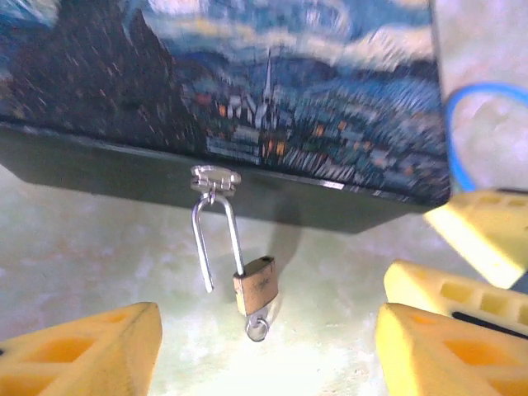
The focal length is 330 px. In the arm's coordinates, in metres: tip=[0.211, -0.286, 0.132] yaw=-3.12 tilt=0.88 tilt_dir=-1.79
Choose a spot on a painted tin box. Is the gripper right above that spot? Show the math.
Painted tin box: pixel (310, 96)
Going straight down, the gripper lands at: (216, 305)
Gap right in the picture ≈ 0.031 m
Gap up in the picture ≈ 0.101 m
Picture right, in the arm's axes = (cos(yaw), sin(yaw)) = (cos(-3.12), sin(-3.12)) = (-1.000, -0.022)
Picture up, in the arm's axes = (-sin(yaw), cos(yaw)) = (0.022, -1.000)
Move = gap right × picture right + gap up × picture up = 0.031 × (-1.000, -0.022) + 0.101 × (0.022, -1.000) = (-0.029, -0.102) m
New position = tip + move = (0.211, -0.286) + (-0.029, -0.102) = (0.182, -0.388) m
Length of the move = √((-0.029)² + (-0.102)²) = 0.106 m
Lined up (within 0.02 m)? 0.106 ≥ 0.02, so no
